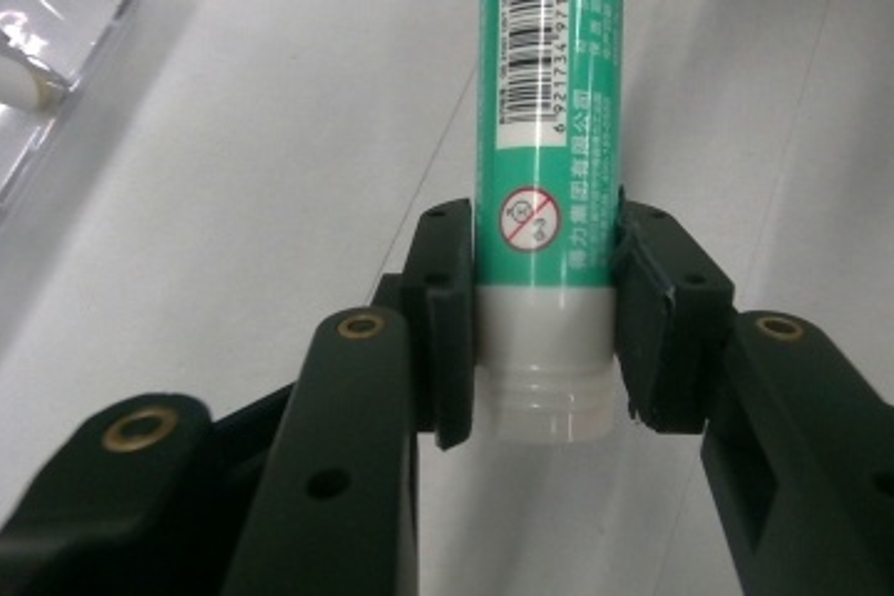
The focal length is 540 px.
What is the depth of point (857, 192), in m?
0.146
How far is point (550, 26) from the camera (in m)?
0.073
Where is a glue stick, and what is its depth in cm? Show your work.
Position in the image: (550, 80)
Endpoints: (478, 218), (615, 222)
Apparent span = √((615 - 478)² + (222 - 218)²) = 137 px
Physical span ≈ 2.0 cm
Depth = focal length × physical span / apparent span = 540 × 2.0 / 137 = 7.9 cm
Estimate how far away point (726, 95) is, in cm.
15.4
